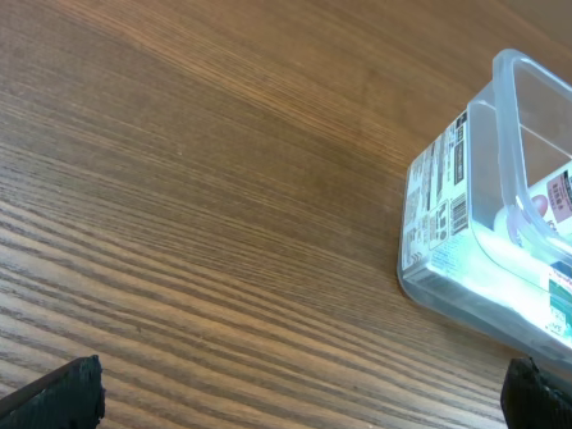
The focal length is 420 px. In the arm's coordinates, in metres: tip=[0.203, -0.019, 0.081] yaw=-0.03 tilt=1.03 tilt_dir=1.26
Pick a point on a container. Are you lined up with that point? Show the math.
Container: at (539, 295)
Spot straight below the gripper: (203, 415)
Gap right in the image ≈ 0.179 m
Gap up in the image ≈ 0.070 m
Image right, in the arm's axes = (cos(yaw), sin(yaw)) = (cos(-0.03), sin(-0.03)) = (1.000, -0.030)
Image up, in the arm's axes = (-sin(yaw), cos(yaw)) = (0.030, 1.000)
Move = gap right × image right + gap up × image up = 0.179 × (1.000, -0.030) + 0.070 × (0.030, 1.000) = (0.181, 0.065) m
Target = tip + move = (0.203, -0.019) + (0.181, 0.065) = (0.384, 0.046) m
Distance to move = √(0.181² + 0.065²) = 0.192 m
Lined up (within 0.02 m)? 0.192 ≥ 0.02, so no
